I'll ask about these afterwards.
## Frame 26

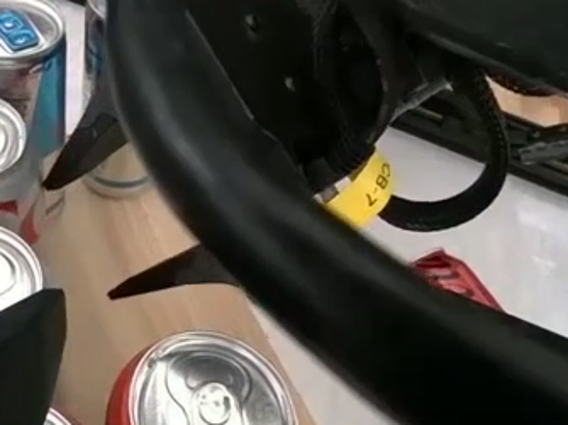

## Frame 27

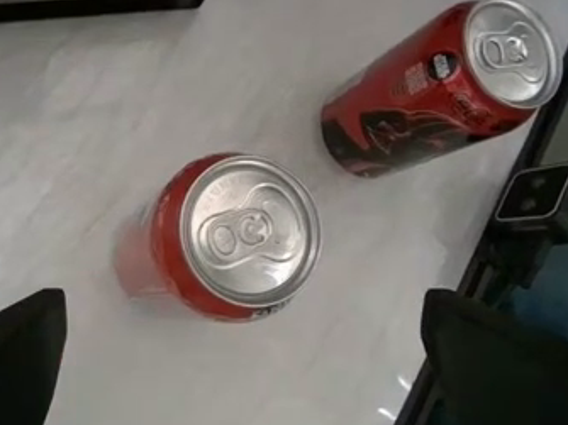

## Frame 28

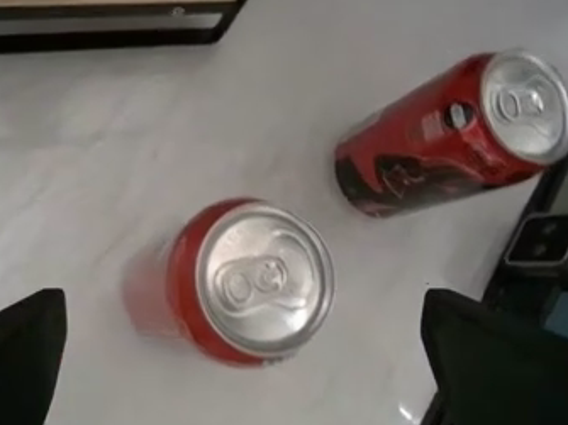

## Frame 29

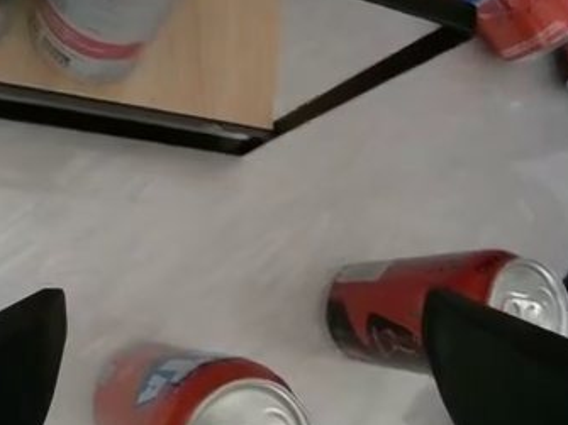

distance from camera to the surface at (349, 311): 0.332 m
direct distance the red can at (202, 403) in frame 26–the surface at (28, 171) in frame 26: 0.115 m
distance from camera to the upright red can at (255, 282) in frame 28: 0.192 m
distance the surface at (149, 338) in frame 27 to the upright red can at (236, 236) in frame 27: 0.131 m
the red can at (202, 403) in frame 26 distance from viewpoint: 0.170 m
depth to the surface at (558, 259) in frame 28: 0.361 m
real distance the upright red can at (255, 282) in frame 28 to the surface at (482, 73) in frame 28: 0.144 m
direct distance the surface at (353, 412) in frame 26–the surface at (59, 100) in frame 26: 0.264 m
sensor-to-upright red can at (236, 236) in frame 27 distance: 0.189 m
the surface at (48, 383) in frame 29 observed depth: 0.091 m
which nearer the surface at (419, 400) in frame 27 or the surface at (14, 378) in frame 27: The surface at (14, 378) in frame 27
